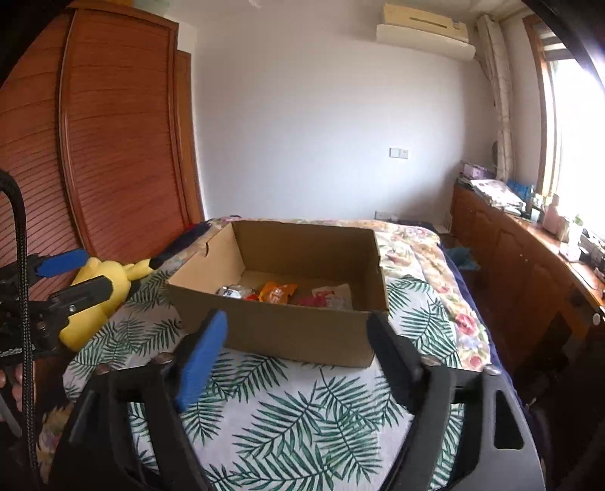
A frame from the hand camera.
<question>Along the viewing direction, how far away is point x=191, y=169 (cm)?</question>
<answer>205.4 cm</answer>
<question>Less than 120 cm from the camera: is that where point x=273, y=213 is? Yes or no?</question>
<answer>No</answer>
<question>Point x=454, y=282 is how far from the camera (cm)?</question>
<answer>87.7 cm</answer>
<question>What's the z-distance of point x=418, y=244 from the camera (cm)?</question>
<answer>116.6 cm</answer>
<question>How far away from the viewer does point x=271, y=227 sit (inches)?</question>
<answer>19.1 in</answer>
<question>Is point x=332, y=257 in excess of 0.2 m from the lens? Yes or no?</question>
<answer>Yes</answer>
